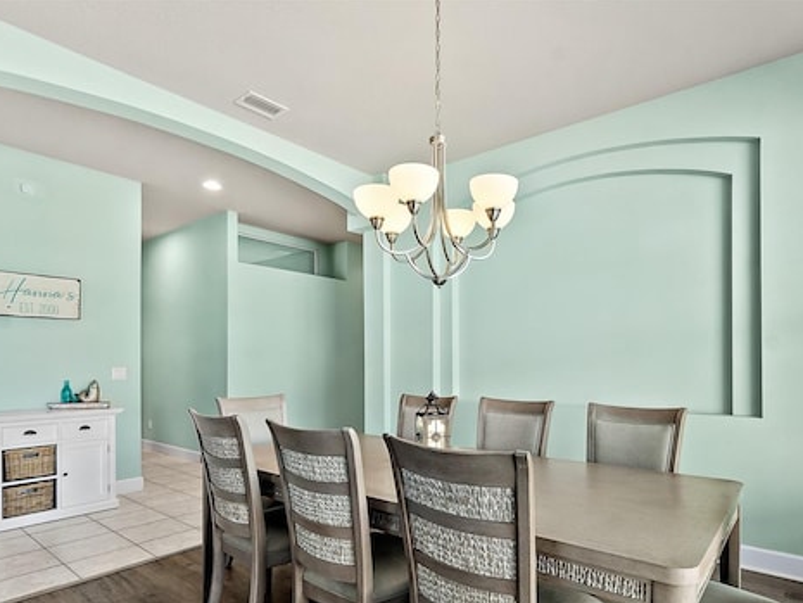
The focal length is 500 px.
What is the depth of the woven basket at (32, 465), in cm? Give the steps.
Opposite edges: (2, 466), (56, 461)
Real size ≈ 40.8 cm
Apparent size = √((56 − 2)² + (466 − 461)²) = 54 px
Depth = focal length × real size ÷ apparent size = 500 × 40.8 ÷ 54 = 377.8 cm
